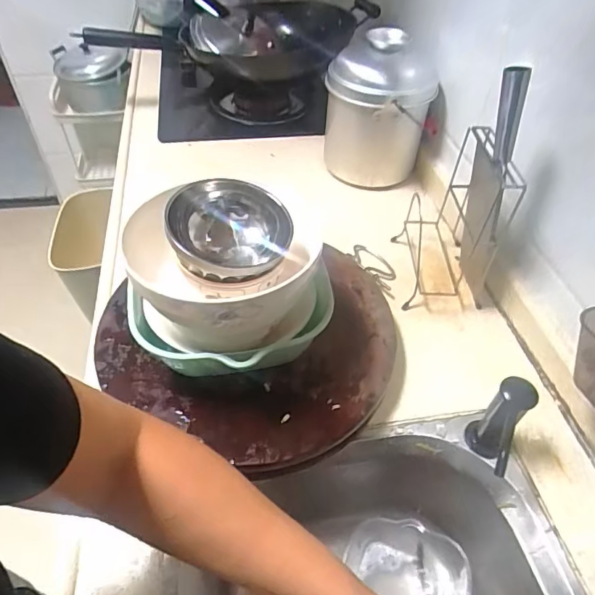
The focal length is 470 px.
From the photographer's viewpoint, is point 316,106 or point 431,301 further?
point 316,106

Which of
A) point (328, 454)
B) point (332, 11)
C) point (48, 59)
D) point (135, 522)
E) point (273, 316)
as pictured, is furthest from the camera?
point (48, 59)

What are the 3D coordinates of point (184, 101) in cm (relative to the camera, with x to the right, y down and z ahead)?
(-35.6, -62.0, 147.6)

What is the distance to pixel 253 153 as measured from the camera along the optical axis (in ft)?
3.33

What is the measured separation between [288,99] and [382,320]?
72.0cm

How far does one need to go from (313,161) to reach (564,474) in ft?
2.36

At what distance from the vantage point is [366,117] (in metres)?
0.82

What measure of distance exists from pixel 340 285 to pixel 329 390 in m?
0.18

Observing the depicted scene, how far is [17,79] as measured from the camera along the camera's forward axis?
1.74 metres

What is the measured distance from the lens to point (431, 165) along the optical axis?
3.069 ft

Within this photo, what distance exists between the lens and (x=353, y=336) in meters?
0.60

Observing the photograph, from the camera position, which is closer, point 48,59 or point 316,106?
point 316,106

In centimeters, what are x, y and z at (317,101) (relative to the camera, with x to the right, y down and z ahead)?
(4.9, -48.1, 115.0)

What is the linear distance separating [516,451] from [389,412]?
5.88 inches

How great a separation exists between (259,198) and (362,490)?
1.321 feet

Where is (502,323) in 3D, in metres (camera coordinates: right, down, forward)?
(0.301, 0.039, 0.687)

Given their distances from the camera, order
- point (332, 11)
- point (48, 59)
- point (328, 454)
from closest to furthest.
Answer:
point (328, 454) < point (332, 11) < point (48, 59)

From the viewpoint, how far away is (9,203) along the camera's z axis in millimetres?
2458

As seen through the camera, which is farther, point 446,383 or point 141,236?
point 446,383

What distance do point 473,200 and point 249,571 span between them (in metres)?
0.62

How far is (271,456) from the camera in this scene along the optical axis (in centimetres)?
48.0

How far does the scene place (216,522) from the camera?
1.054 feet

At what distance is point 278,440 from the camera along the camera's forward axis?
493 millimetres
